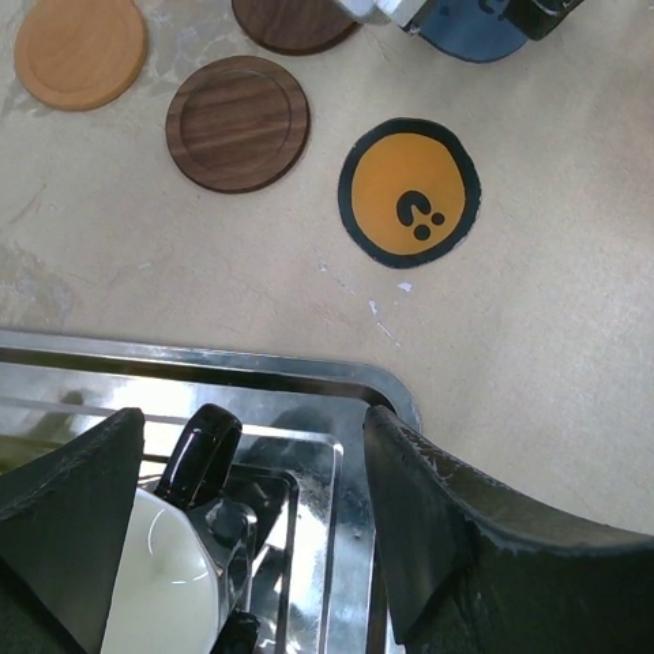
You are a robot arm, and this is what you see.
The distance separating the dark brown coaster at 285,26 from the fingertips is 28 centimetres.
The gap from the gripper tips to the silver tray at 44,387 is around 22 centimetres.
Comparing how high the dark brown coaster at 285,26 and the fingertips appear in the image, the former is higher.
